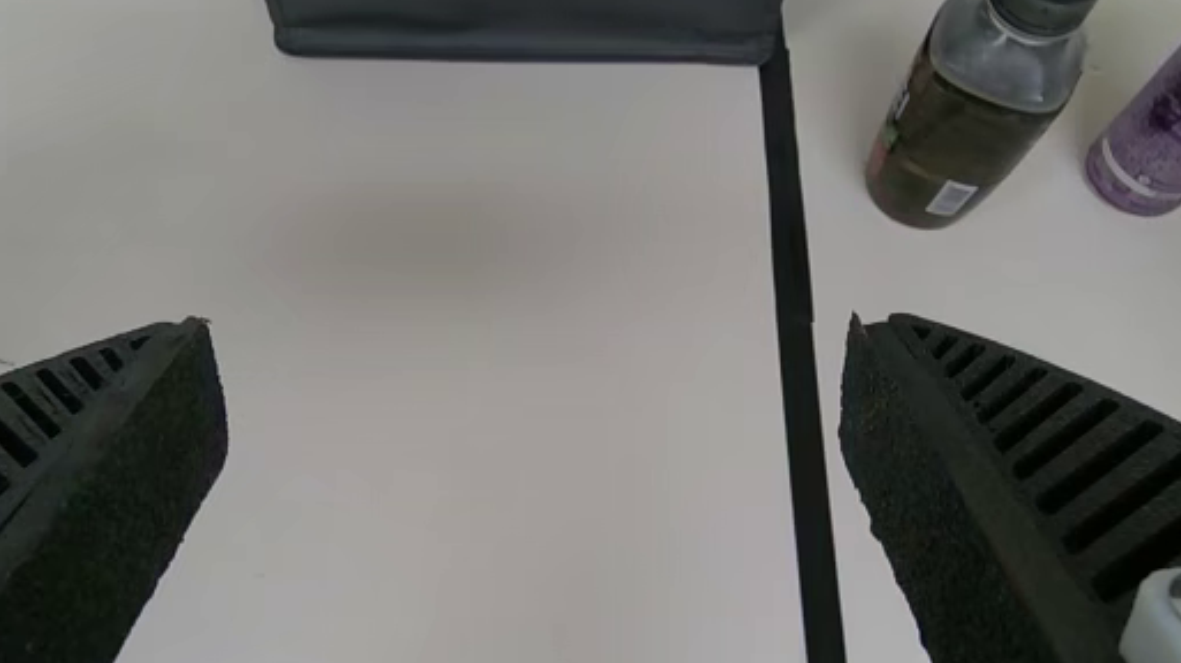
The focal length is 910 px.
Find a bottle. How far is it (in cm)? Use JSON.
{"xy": [997, 65], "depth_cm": 38.3}
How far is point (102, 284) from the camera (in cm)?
47.6
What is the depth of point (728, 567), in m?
0.42
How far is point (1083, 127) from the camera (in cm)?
53.2
